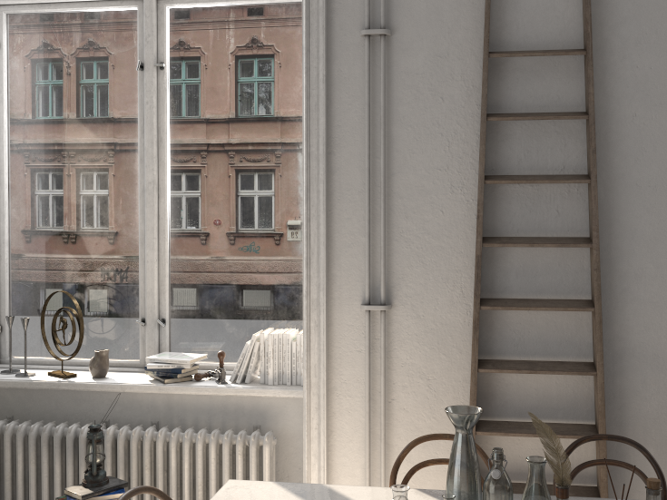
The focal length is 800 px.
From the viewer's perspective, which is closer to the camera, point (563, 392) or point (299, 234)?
point (563, 392)

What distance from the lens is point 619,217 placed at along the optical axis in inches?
128

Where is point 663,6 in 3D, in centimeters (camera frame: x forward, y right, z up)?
(318, 133, 98)

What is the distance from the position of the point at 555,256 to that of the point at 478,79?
31.6 inches

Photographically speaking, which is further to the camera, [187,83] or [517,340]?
[187,83]

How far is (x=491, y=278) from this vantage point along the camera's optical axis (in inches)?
132

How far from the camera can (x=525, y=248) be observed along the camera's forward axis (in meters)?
3.32

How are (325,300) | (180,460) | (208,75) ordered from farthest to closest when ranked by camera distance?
(208,75), (180,460), (325,300)

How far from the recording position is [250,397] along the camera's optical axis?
3.85 m

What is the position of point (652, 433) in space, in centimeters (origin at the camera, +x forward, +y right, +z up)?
(326, 130, -75)

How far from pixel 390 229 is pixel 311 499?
46.7 inches

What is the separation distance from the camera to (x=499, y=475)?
7.43ft

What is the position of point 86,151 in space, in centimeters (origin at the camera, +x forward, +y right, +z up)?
(420, -128, 51)

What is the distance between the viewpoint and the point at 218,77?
4.06 meters

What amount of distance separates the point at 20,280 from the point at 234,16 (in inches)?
70.1

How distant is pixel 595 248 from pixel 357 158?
1.05 metres

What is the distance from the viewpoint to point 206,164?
4.09 meters

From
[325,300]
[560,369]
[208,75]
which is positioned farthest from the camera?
[208,75]

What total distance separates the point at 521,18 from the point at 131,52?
2004mm

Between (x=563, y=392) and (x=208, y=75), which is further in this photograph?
(x=208, y=75)

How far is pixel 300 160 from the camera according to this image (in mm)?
3995

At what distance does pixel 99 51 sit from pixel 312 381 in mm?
2053

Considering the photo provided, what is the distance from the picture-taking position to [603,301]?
10.7 feet
